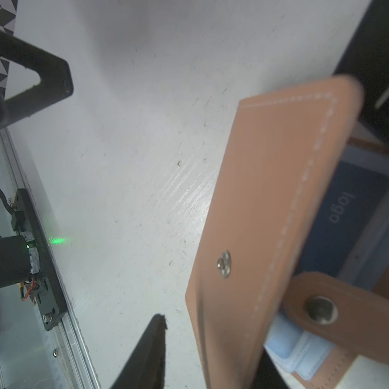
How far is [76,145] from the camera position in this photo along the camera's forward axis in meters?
0.218

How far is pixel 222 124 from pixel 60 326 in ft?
1.050

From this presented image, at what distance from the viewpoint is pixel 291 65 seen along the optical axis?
0.344 ft

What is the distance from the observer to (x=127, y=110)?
167mm

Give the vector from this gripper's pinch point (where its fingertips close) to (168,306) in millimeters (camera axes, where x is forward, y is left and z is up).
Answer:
(60, 12, -23)

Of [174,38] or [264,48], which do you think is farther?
[174,38]

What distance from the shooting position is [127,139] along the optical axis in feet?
0.556

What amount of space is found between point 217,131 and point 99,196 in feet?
0.430

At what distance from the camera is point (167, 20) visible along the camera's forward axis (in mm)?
142

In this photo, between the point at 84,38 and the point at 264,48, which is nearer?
the point at 264,48

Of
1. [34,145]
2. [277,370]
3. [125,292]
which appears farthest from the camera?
[34,145]

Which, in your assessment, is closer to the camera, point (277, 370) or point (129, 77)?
point (277, 370)

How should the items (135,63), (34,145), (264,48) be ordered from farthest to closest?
1. (34,145)
2. (135,63)
3. (264,48)

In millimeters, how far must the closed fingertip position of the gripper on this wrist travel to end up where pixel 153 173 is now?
94

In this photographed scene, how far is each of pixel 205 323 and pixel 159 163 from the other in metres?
0.096

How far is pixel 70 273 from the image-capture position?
0.244m

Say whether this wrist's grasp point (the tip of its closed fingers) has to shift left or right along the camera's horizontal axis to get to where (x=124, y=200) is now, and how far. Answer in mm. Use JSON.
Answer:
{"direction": "left", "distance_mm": 52}

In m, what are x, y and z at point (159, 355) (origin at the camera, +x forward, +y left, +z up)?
(0.079, 0.013, -0.056)

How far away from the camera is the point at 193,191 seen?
0.137m

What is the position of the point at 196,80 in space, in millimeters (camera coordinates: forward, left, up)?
(132, -1, 63)

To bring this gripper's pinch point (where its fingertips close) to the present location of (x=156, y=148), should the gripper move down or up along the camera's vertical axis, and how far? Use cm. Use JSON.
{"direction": "up", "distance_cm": 8.3}

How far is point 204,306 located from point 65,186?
0.708ft

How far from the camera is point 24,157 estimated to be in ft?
1.055

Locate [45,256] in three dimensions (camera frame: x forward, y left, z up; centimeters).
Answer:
(28.0, 20.7, -8.0)

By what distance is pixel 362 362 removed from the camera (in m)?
0.095

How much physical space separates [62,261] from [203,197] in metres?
0.222

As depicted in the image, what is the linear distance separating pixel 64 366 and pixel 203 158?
1.069 feet
